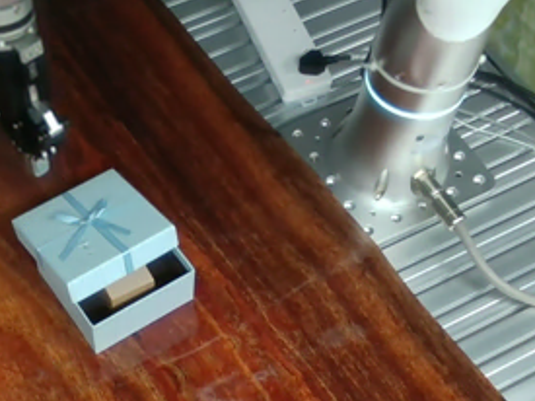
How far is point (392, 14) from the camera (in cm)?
99.7
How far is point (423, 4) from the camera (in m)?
0.93
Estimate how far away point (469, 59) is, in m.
1.00
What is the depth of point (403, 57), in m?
1.01
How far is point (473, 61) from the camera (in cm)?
101.3
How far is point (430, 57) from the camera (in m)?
0.99
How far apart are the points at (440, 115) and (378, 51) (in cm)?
11.1
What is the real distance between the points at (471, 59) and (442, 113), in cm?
8.4
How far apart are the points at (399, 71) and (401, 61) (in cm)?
1.4
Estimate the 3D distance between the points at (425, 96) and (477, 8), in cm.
13.4
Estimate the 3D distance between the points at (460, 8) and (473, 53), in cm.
8.8
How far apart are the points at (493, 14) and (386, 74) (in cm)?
14.3
